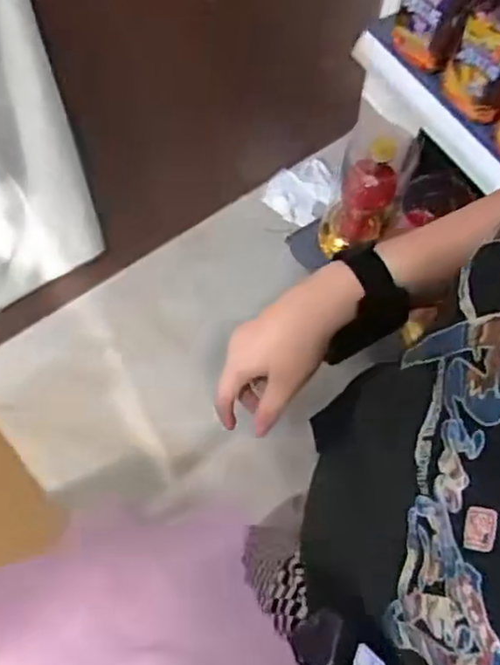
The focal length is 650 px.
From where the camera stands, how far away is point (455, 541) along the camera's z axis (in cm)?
27.6

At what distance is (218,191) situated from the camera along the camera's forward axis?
1620 mm

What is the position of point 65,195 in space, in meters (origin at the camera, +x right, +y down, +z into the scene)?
(-0.352, -0.261, 1.232)

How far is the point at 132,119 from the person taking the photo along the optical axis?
1475mm

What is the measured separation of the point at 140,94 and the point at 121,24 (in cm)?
16.7

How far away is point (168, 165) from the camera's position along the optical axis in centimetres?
157.2

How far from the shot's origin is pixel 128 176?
5.070 feet

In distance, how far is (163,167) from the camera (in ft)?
5.169

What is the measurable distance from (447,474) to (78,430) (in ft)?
3.908

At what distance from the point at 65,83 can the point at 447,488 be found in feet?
4.386

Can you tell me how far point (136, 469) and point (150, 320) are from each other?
35.2 centimetres

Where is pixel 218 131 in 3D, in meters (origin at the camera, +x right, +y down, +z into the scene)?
(-0.079, -0.492, 1.622)

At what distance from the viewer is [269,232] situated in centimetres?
159.4

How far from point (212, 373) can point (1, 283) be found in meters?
0.544

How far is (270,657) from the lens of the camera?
1.044 ft

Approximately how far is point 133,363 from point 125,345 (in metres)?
0.046

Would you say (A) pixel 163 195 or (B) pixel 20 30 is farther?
(A) pixel 163 195

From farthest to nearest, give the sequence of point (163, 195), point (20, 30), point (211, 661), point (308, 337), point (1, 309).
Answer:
1. point (163, 195)
2. point (1, 309)
3. point (20, 30)
4. point (308, 337)
5. point (211, 661)

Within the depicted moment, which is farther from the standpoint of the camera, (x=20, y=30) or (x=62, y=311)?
(x=62, y=311)

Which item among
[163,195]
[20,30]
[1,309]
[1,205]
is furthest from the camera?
[163,195]

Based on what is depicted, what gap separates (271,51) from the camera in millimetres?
1705

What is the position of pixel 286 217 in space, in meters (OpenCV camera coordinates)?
(0.084, -0.276, 1.601)

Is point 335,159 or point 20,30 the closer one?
point 20,30
